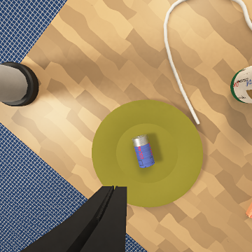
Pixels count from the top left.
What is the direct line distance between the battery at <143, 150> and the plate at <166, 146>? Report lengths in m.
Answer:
0.057 m
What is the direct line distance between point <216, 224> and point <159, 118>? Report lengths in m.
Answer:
0.274 m
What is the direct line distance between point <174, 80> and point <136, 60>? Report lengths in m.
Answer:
0.087 m
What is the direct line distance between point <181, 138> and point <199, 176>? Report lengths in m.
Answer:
0.098 m
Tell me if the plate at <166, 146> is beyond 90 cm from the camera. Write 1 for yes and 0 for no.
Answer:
0
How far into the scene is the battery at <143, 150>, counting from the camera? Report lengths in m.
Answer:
0.339 m
